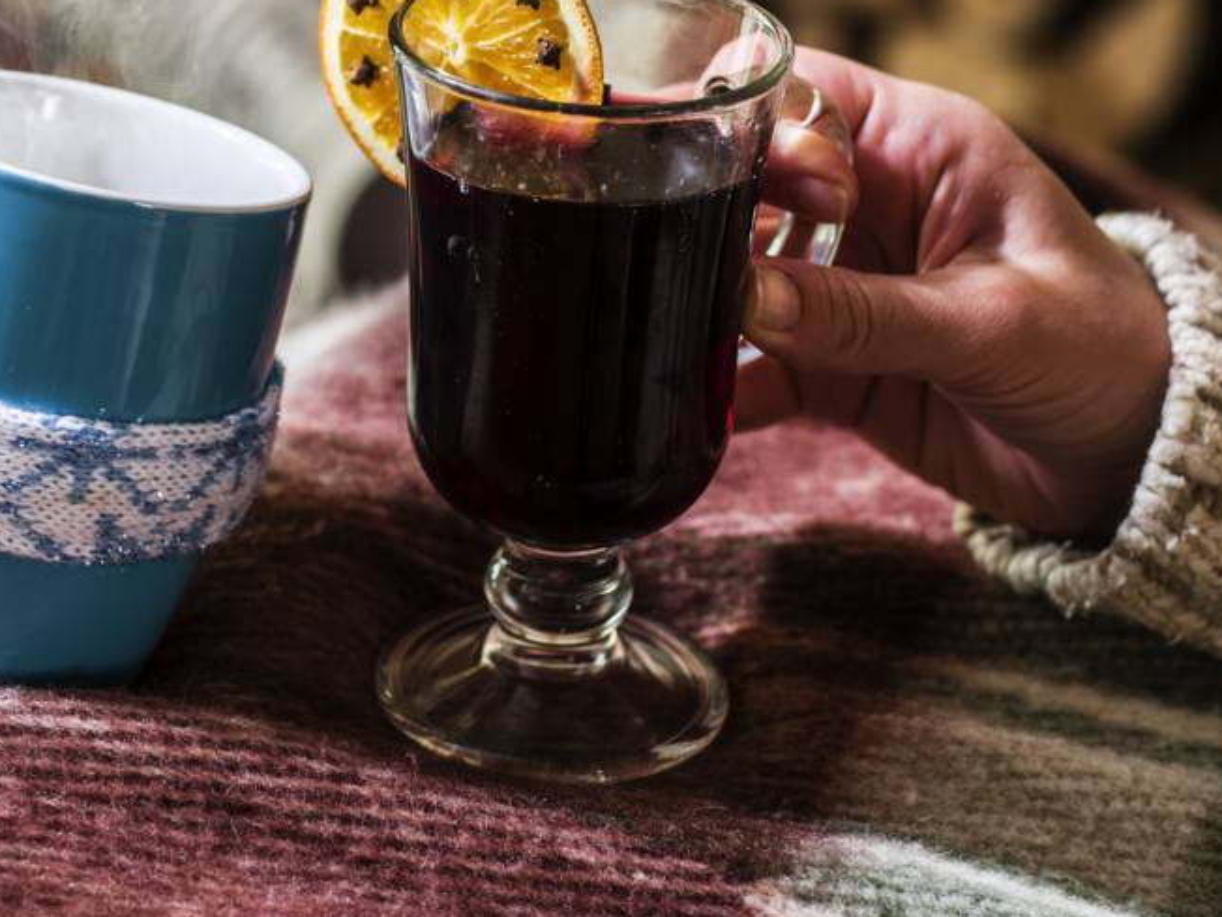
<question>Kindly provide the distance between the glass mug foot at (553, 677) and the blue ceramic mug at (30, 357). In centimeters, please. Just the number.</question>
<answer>13.0</answer>
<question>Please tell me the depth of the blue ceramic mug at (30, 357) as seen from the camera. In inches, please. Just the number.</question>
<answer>22.1</answer>
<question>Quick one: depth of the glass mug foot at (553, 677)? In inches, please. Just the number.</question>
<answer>24.1</answer>
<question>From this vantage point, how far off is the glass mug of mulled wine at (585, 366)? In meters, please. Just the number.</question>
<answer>0.573</answer>
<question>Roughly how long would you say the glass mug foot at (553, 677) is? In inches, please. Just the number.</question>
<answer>2.7</answer>
